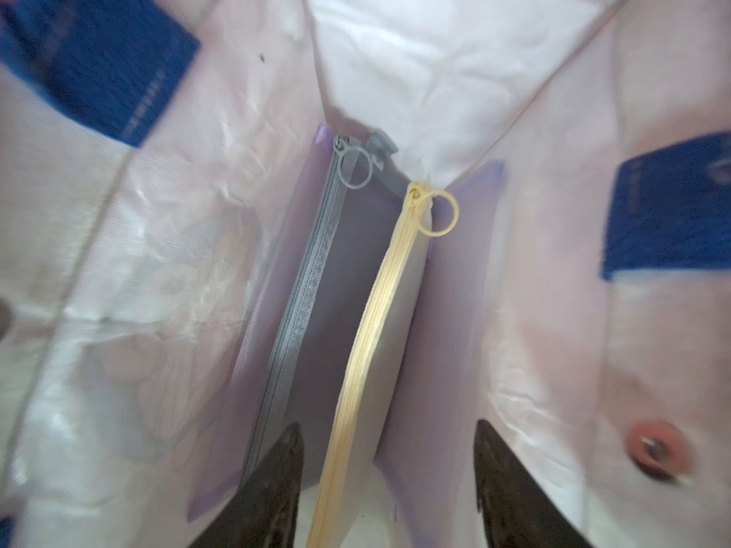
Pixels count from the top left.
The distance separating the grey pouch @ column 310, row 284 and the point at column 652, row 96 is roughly 17.4 cm.
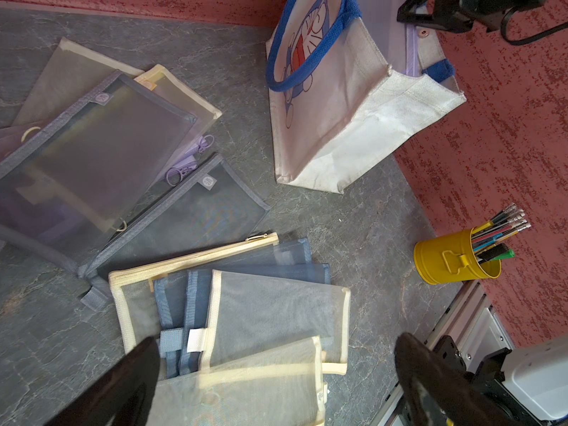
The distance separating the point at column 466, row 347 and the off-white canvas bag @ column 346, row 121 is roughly 53.5 cm.
